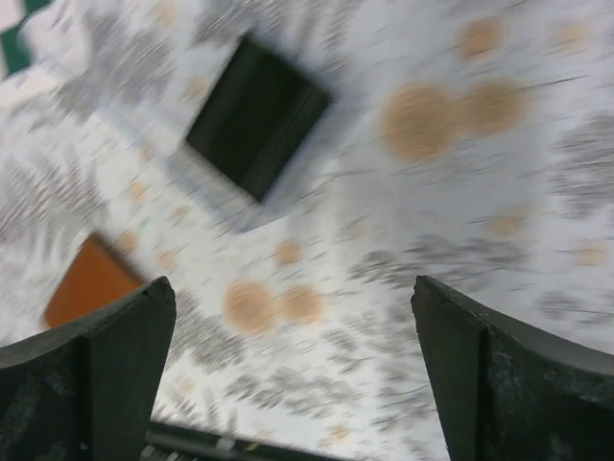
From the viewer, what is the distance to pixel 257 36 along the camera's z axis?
274 mm

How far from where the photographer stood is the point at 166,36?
294mm

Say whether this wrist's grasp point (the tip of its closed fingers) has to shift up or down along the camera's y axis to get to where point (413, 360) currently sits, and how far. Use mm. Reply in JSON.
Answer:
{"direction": "down", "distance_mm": 66}

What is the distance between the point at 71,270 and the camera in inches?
13.44

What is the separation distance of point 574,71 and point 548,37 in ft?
0.075

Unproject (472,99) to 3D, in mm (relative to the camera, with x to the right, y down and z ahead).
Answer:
(95, -75, 241)

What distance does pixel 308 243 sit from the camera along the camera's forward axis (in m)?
0.285

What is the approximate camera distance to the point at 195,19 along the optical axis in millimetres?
286

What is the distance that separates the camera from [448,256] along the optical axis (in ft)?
0.846

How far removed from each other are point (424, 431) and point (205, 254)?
0.197 meters

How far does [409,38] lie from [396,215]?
0.345 feet

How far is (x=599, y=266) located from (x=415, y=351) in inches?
4.56

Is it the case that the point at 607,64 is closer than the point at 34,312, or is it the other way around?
the point at 607,64

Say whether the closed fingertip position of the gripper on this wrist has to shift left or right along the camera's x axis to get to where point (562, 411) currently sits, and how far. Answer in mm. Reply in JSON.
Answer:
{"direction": "right", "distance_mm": 46}

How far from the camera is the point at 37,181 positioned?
1.156ft

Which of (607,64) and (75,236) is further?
(75,236)

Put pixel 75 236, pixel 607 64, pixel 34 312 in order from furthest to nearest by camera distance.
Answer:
pixel 34 312, pixel 75 236, pixel 607 64

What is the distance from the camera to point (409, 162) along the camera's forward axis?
257 mm

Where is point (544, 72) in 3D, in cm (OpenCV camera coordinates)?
(12.9, -8.6, 22.9)

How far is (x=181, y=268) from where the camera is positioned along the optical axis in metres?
0.319

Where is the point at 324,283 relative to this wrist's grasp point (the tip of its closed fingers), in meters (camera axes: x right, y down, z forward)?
(0.017, 0.017, 0.136)

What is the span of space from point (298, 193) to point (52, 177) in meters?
0.223

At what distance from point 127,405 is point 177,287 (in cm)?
22.5

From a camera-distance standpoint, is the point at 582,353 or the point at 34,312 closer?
the point at 582,353

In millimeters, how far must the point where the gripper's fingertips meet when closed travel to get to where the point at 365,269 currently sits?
133

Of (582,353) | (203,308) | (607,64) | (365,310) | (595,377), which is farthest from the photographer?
(203,308)

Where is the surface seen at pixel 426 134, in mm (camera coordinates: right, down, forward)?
(71, -57, 252)
